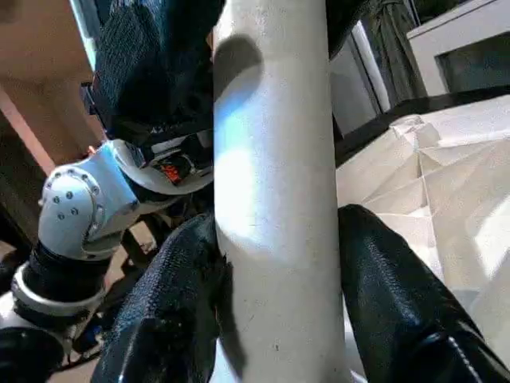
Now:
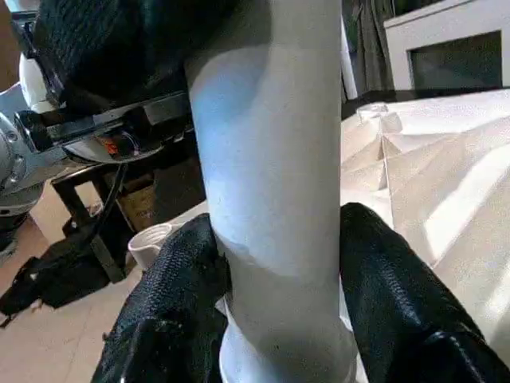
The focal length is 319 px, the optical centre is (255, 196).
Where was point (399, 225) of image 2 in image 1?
[444, 244]
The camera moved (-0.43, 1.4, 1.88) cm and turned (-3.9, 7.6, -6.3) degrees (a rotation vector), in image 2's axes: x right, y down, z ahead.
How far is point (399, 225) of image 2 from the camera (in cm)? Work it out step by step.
Match in image 1: (444, 244)
Lens distortion: small
Without the rotation = (444, 244) rotated by (3.9, -7.6, 6.3) degrees = (385, 236)
Shift in x = 385 - 399 = -14 px
Pixels from centre = 385 - 255 = 130 px
Depth = (focal length * move right - pixels from centre * move ahead) / shift = (319 * (-0.43) - 130 * 1.88) / (-14) = (-137.17 - 244.4) / (-14) = -381.57 / (-14) = 27.3 cm
